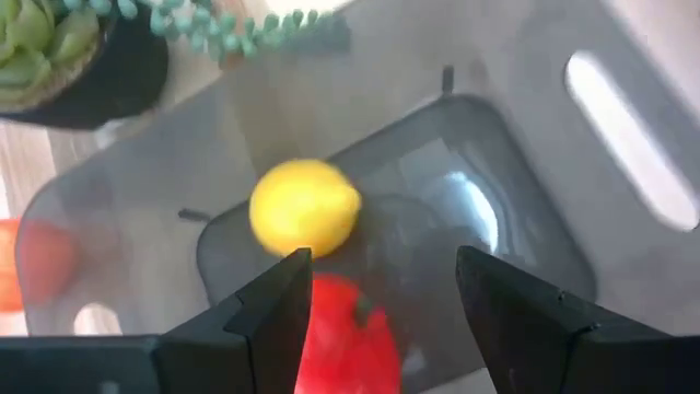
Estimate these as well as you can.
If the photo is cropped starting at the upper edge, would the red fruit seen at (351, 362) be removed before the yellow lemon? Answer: no
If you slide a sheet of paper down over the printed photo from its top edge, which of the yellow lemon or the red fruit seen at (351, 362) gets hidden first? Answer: the yellow lemon
